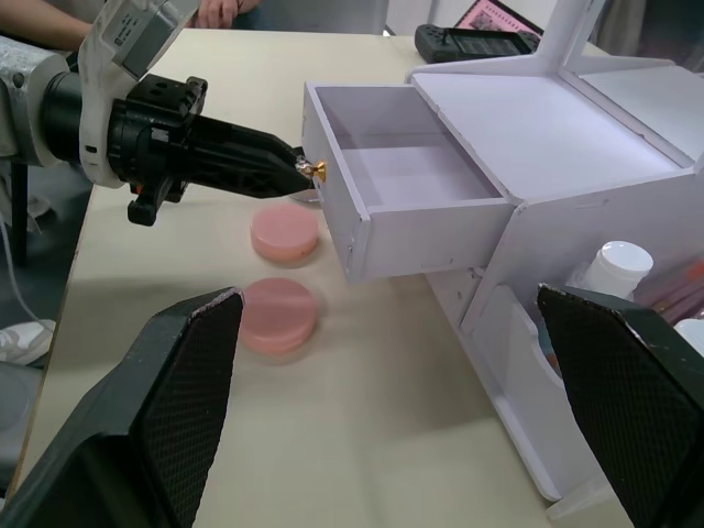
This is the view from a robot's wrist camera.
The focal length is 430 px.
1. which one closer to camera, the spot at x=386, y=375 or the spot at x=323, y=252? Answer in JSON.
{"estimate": "spot at x=386, y=375"}
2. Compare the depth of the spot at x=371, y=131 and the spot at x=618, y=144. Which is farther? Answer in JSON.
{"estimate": "spot at x=371, y=131"}
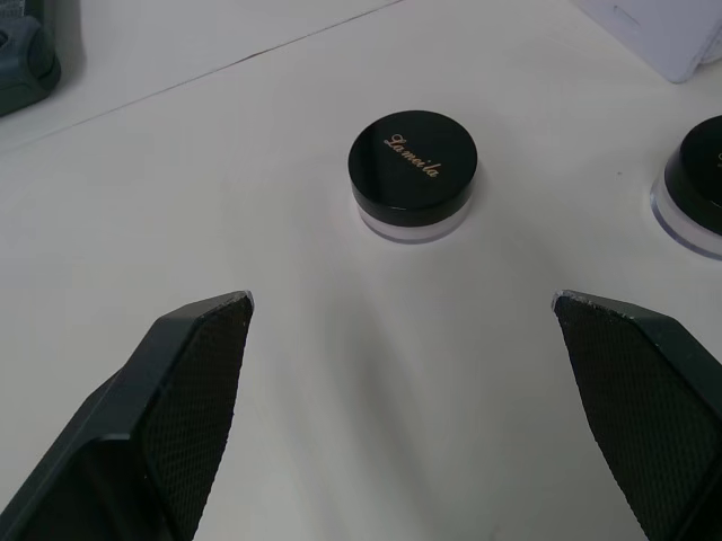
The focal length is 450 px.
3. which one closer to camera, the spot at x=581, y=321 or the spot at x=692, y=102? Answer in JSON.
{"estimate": "spot at x=581, y=321"}
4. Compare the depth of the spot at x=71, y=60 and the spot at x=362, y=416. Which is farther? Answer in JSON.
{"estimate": "spot at x=71, y=60"}
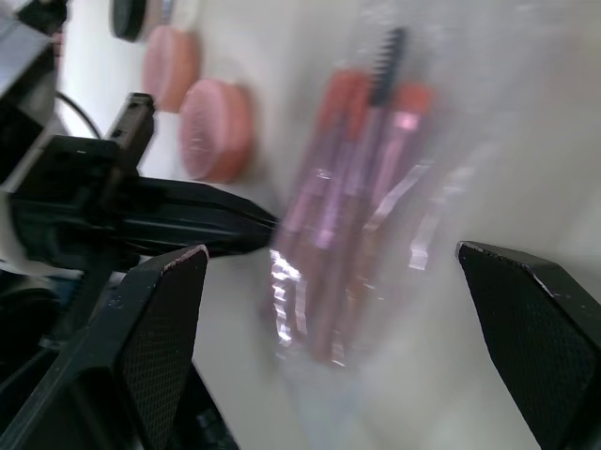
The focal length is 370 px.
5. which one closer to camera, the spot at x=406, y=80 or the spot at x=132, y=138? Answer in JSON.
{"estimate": "spot at x=406, y=80"}
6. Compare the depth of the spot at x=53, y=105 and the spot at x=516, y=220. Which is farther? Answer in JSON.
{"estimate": "spot at x=53, y=105"}
